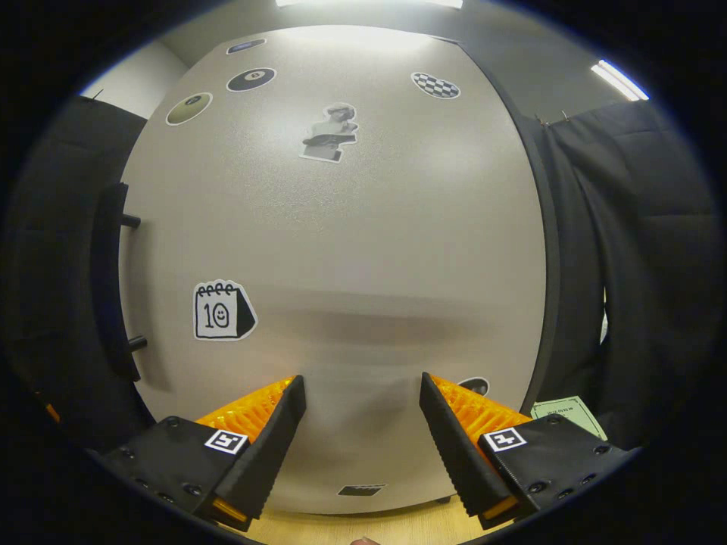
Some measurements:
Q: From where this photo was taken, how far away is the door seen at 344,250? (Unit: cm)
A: 14 cm.
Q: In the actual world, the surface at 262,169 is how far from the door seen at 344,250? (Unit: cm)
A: 9 cm.
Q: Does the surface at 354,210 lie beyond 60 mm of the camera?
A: Yep.
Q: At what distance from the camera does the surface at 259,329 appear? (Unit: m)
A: 0.13 m.
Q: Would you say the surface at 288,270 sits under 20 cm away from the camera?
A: Yep.
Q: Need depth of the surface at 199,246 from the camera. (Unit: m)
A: 0.13 m.
